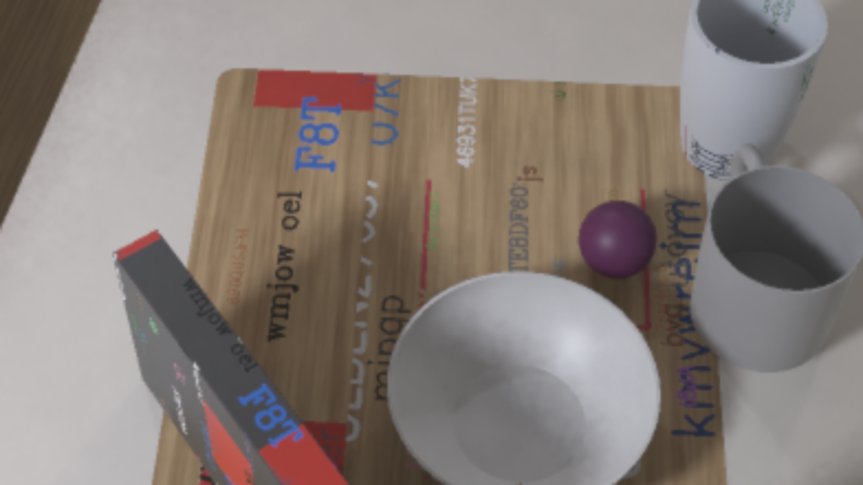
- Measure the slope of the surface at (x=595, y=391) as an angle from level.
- 36 deg
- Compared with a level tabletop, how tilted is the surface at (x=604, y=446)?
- 39 deg
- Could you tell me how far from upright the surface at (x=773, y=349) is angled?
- 2 deg
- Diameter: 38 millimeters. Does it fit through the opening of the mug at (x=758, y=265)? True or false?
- true
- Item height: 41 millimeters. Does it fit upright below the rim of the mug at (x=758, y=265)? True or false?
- true
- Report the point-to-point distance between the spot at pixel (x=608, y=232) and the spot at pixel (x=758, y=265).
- 92 millimeters
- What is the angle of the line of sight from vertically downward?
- 35 deg
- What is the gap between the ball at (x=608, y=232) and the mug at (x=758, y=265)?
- 24 millimeters
